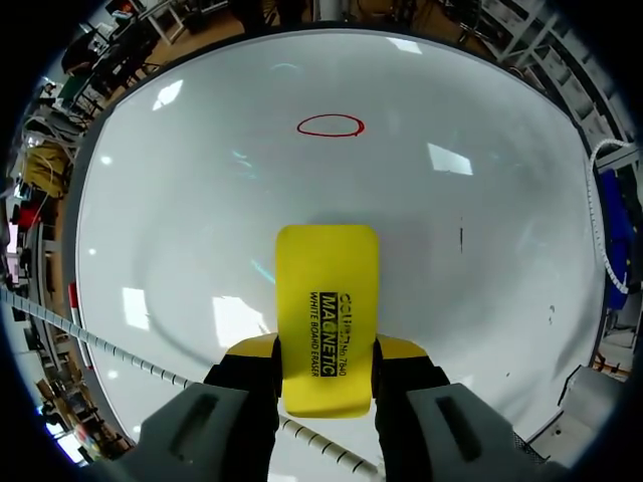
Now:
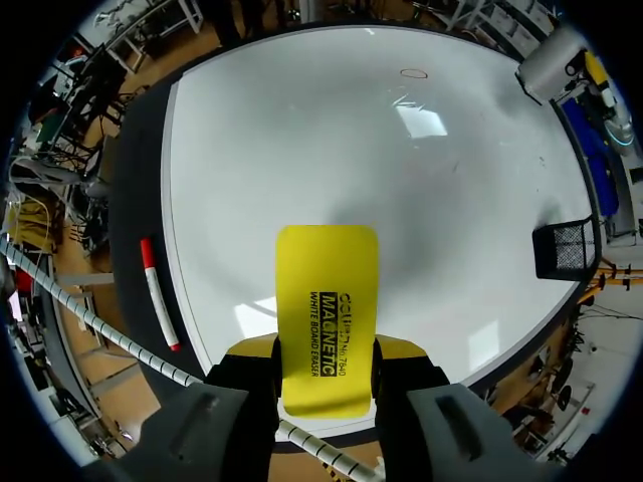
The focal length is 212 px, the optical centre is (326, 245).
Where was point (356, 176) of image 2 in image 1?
[162, 325]
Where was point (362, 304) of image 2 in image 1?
moved
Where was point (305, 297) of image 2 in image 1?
moved
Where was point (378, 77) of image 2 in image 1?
[246, 143]
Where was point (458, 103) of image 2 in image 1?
[409, 204]
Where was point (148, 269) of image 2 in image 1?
[73, 308]
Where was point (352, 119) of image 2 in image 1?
[172, 240]
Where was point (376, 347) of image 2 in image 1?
on the gripper
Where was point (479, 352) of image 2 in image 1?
out of view
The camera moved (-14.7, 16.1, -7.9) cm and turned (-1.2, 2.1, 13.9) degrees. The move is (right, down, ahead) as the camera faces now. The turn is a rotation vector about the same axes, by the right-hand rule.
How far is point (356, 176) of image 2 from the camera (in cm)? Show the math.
In image 1: (162, 325)
Lens distortion: too large to triangulate
Depth by eye ≈ 20.0 cm
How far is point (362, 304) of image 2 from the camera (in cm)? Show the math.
In image 1: it moved, so can't triangulate
Depth by eye ≈ 9.5 cm
